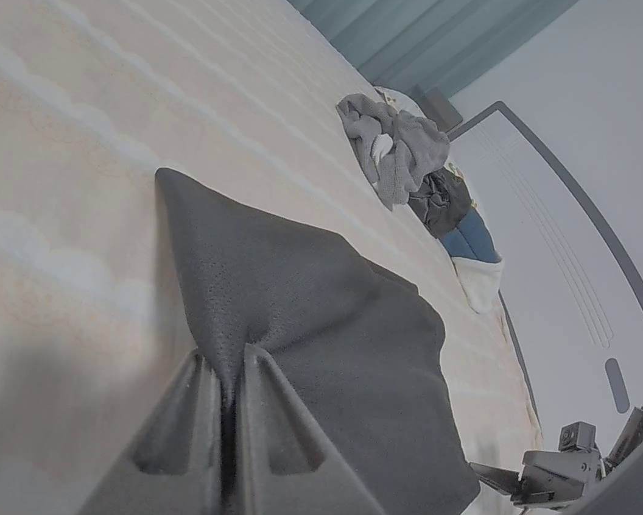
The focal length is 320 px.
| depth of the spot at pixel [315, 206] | 28 centimeters |
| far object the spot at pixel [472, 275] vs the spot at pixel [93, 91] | the spot at pixel [472, 275] |
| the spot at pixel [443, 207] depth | 62 centimeters |
